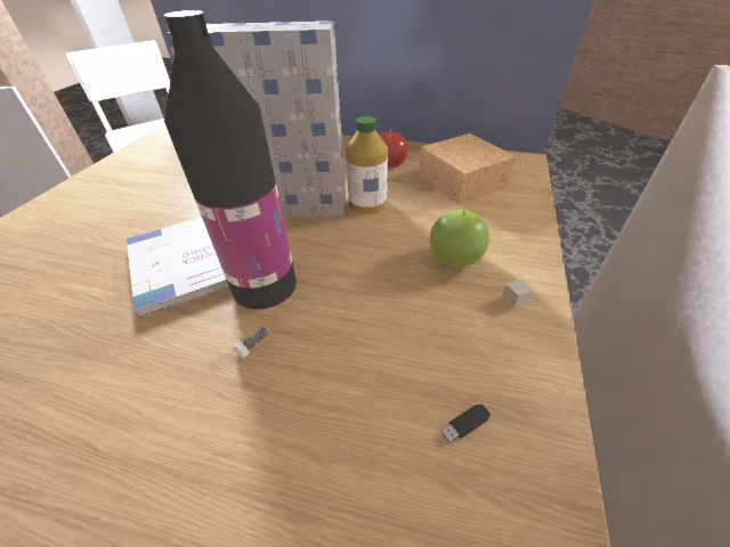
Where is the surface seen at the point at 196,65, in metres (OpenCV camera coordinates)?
(-0.140, -0.173, 0.305)

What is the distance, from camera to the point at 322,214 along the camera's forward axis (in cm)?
62.5

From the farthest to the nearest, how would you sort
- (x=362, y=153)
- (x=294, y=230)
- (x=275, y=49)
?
1. (x=294, y=230)
2. (x=362, y=153)
3. (x=275, y=49)

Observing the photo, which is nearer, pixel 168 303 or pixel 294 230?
pixel 168 303

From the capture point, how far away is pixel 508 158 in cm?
63.8

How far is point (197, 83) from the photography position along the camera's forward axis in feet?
1.010

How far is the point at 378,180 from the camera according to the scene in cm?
59.1

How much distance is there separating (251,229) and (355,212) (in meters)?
0.269

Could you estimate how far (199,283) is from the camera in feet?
1.624

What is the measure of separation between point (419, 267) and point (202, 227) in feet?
1.152

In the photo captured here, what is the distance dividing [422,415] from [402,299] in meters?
0.159

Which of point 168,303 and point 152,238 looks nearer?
point 168,303

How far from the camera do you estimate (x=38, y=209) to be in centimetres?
66.7

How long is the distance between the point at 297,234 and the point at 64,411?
0.360 meters

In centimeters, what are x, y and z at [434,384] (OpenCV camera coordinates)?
(7.4, 11.9, 39.2)

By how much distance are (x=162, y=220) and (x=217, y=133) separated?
38.1 cm

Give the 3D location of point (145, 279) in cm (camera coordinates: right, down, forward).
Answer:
(-30.1, 0.9, 50.2)

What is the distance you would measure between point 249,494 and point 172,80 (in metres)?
0.364

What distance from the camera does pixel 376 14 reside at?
2.513 ft

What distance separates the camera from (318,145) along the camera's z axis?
542 mm

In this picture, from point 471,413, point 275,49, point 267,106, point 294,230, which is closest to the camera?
point 471,413

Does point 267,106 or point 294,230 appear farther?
point 294,230

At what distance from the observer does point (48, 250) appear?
578 mm
